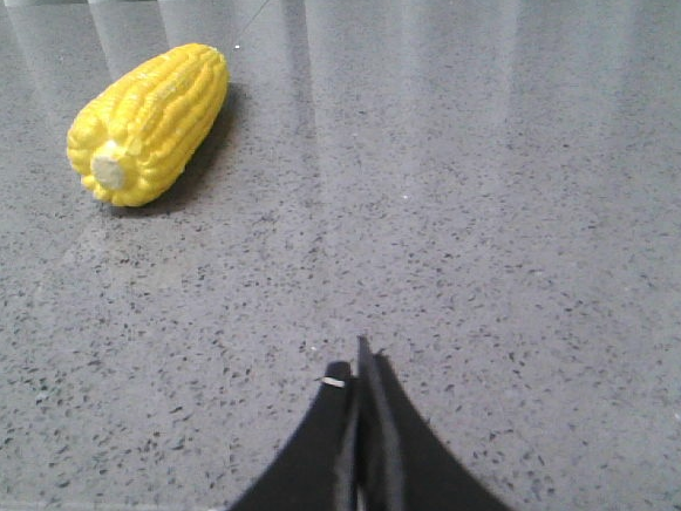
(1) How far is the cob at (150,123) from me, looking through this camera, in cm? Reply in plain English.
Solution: That's 26.1 centimeters.
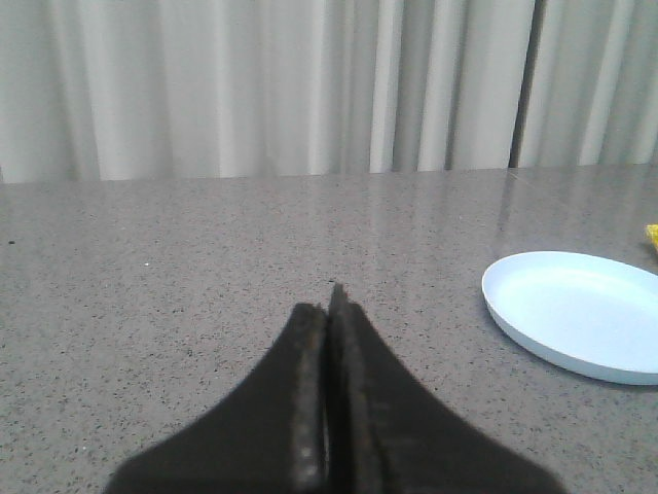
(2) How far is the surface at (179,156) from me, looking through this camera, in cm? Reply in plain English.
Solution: That's 78.4 centimeters.
